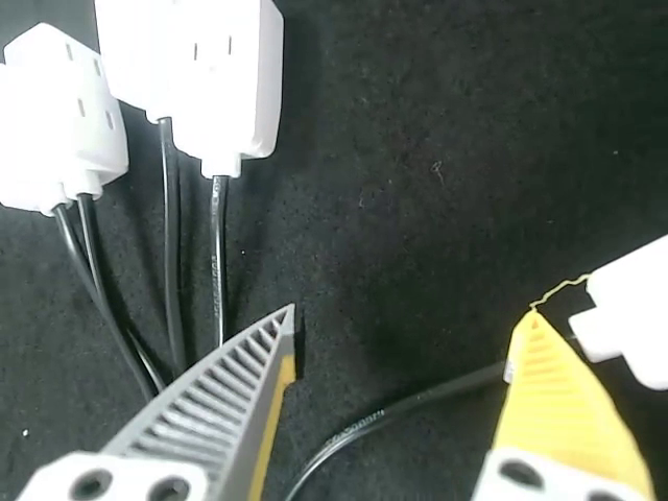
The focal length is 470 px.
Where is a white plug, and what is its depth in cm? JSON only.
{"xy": [198, 63], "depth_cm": 14.5}
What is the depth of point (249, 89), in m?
0.140
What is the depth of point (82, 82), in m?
0.164
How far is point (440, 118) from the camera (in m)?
0.139
